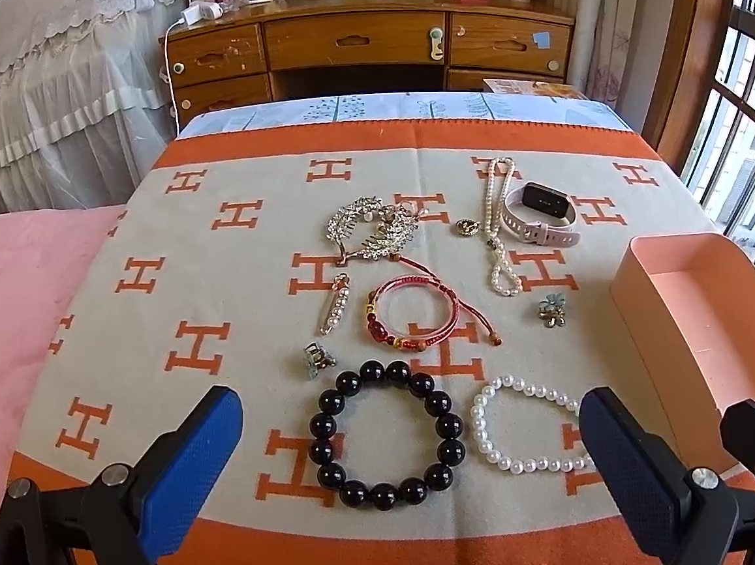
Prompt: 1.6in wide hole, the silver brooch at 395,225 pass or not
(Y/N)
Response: N

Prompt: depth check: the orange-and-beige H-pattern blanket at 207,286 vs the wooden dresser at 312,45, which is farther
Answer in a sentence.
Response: Of the orange-and-beige H-pattern blanket at 207,286 and the wooden dresser at 312,45, the one farther from the camera is the wooden dresser.

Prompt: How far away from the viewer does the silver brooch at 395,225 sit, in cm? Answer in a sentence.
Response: Looking through the camera, the silver brooch at 395,225 is about 33.6cm away.

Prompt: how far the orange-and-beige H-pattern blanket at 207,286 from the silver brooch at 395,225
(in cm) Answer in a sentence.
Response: The distance of the orange-and-beige H-pattern blanket at 207,286 from the silver brooch at 395,225 is about 16.5cm.

